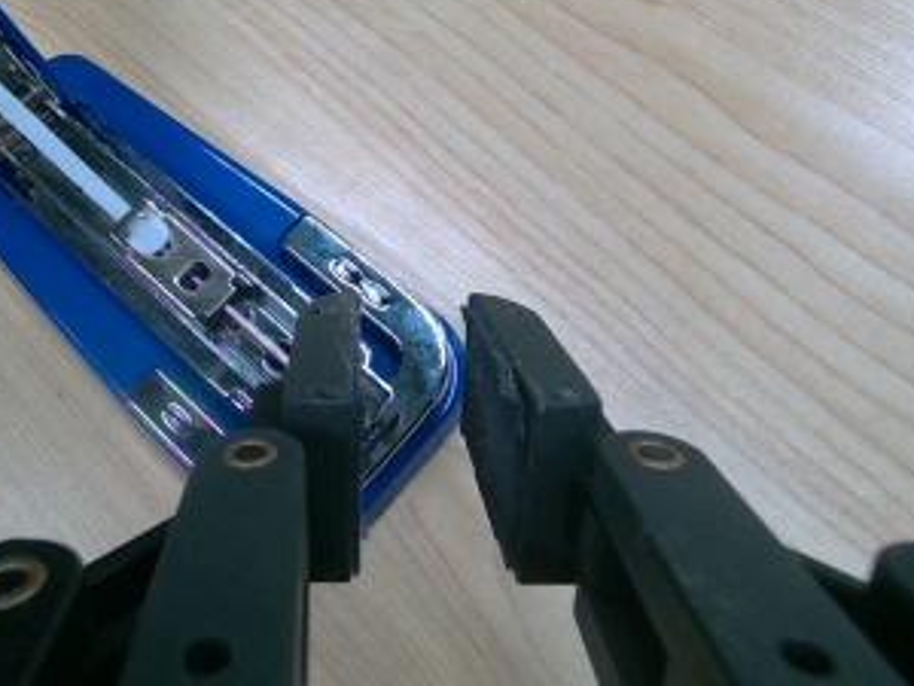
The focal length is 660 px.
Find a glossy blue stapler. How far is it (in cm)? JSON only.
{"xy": [172, 260], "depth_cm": 13.6}
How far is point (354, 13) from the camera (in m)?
0.178
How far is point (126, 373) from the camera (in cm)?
13.3
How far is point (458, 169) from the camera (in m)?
0.158
